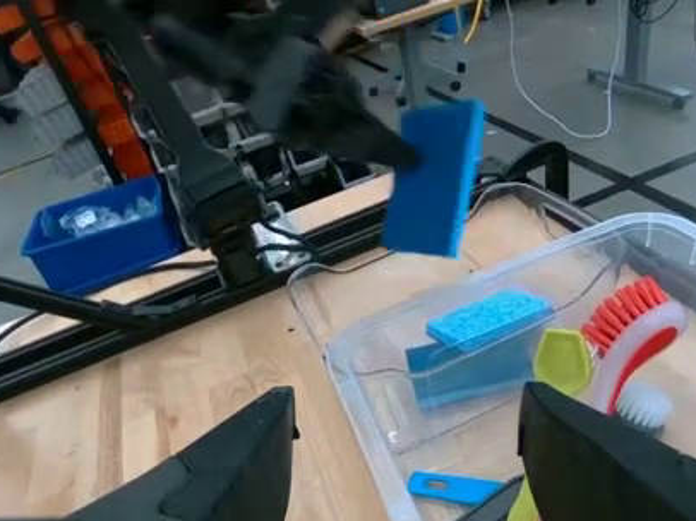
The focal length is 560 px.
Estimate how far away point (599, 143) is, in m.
2.56
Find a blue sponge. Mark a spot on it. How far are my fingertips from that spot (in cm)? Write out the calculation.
Where the fingertips would meet: at (402, 406), depth ≈ 10.9 cm
Blue sponge: at (439, 129), depth ≈ 37.3 cm
Forward = object depth - fingertip depth = 37.3 - 10.9 = 26.4 cm
Right of the fingertips ≈ 5.1 cm
Down from the fingertips ≈ -14.1 cm
Distance = √(forward² + right² + down²) = √(26.4² + 5.1² + (-14.1)²) = 30.4 cm
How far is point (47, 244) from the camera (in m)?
2.23
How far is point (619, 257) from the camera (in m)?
0.40
